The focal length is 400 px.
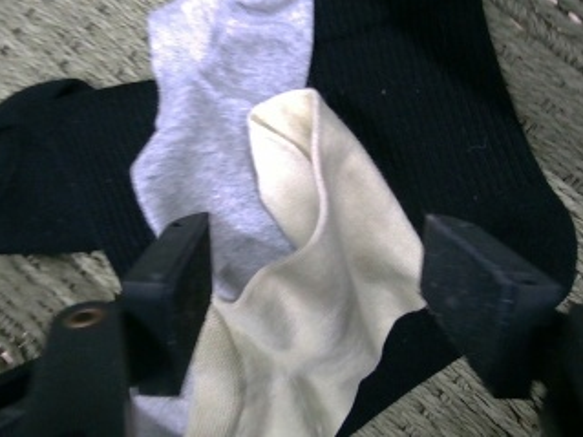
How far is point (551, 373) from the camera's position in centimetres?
6.6

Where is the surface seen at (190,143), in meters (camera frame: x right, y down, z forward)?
(-0.034, -0.025, 0.133)

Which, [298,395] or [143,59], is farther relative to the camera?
[143,59]

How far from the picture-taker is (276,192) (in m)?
0.14

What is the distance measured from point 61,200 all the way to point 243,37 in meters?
0.10

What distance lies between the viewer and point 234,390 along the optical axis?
5.63 inches

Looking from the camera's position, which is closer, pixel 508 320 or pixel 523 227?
pixel 508 320

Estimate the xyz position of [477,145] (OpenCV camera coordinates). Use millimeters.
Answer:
(71, -28, 152)

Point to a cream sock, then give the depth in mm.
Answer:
(326, 273), 122 mm

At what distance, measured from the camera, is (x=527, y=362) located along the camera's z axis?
0.238 feet

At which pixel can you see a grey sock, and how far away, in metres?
(216, 99), 0.141 metres

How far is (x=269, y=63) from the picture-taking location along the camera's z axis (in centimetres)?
15.0

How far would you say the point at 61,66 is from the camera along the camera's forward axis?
0.591 ft

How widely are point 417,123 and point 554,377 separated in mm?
109

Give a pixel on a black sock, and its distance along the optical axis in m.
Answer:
(463, 117), 0.153 m

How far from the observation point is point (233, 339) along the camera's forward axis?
0.450ft

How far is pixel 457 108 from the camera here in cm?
15.3

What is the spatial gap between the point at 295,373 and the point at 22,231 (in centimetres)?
12.9

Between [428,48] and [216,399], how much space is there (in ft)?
0.51
